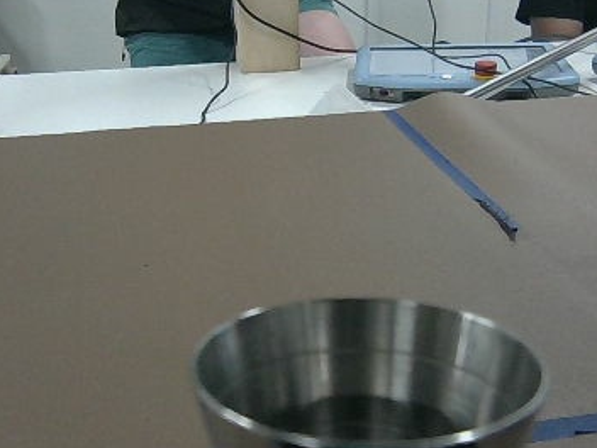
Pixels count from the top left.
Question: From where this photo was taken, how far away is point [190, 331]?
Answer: Depth: 346 millimeters.

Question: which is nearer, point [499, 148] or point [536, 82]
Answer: Point [499, 148] is closer.

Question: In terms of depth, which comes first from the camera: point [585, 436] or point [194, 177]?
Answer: That's point [585, 436].

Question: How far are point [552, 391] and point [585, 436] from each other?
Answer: Roughly 26 millimeters.

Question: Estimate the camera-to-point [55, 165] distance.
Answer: It's about 545 millimeters away.

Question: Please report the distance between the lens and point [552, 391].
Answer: Maybe 302 millimeters.

